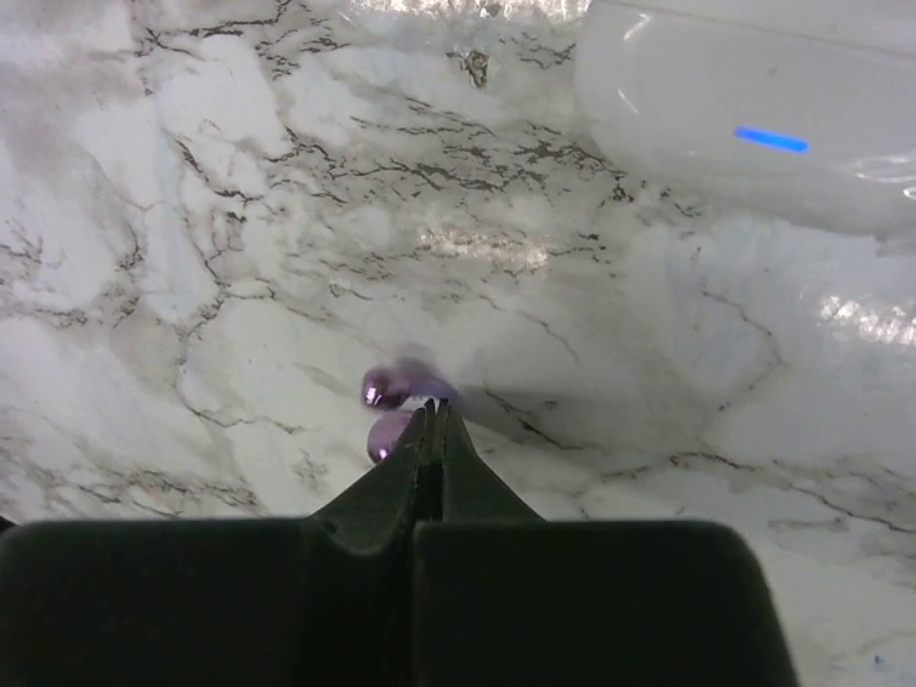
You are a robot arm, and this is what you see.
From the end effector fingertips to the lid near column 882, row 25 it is 115 millimeters.
